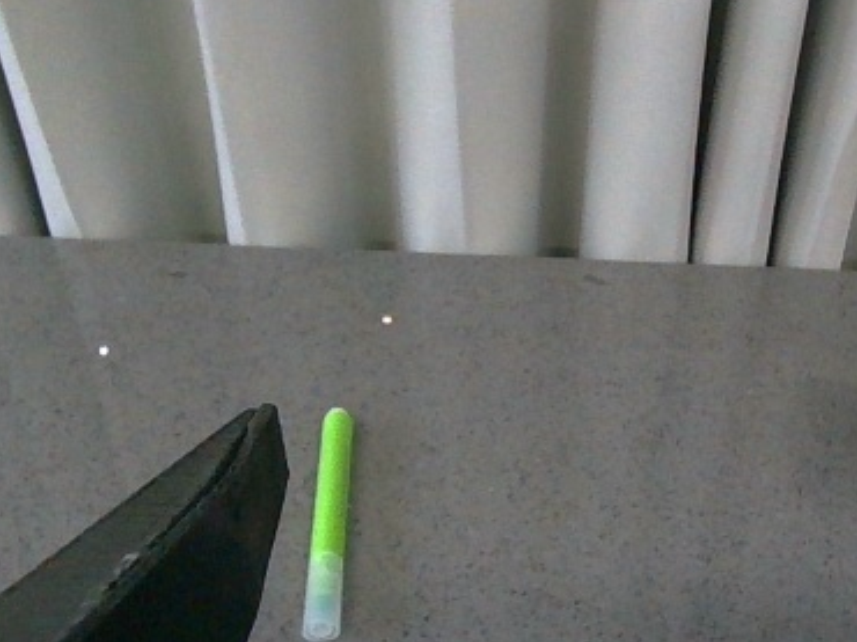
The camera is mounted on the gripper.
- gripper approach distance the lime-green marker at (330, 490): 253 mm
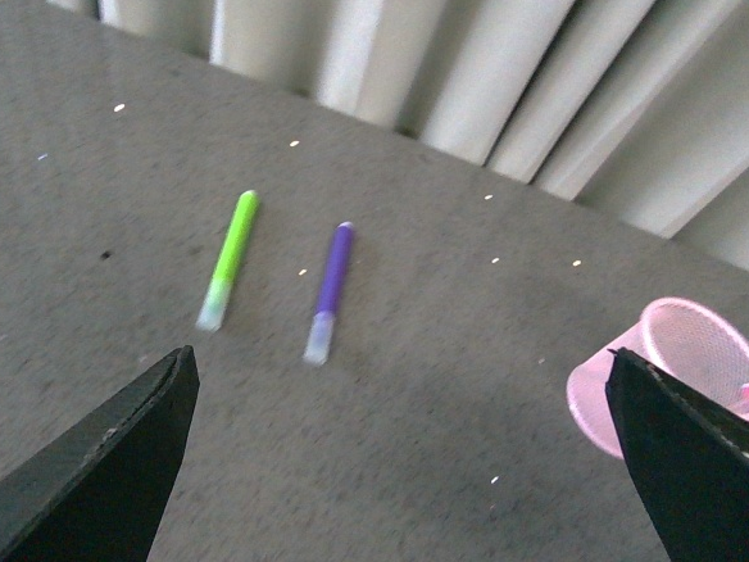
- gripper approach distance the green marker at (228, 258): 260 mm
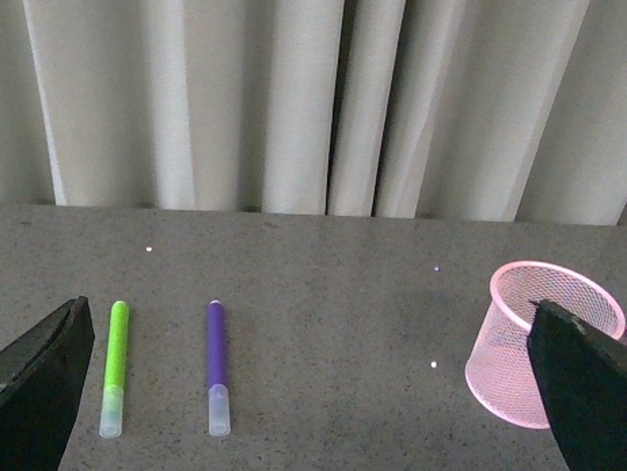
- gripper approach distance the purple pen at (215, 367): 239 mm
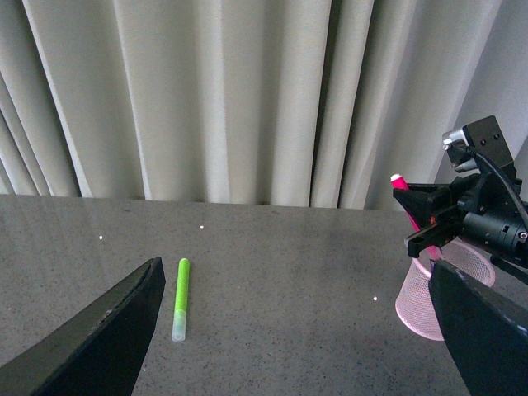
- gripper approach distance the pink pen at (399, 184): 220 mm
